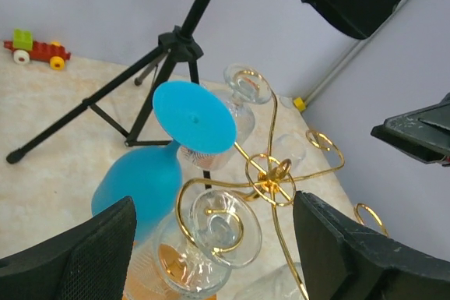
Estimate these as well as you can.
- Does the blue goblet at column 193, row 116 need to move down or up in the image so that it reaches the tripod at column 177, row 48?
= up
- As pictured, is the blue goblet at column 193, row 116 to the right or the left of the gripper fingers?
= left
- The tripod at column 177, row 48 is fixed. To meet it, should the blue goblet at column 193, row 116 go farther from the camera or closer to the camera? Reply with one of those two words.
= farther
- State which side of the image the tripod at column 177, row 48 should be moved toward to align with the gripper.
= right
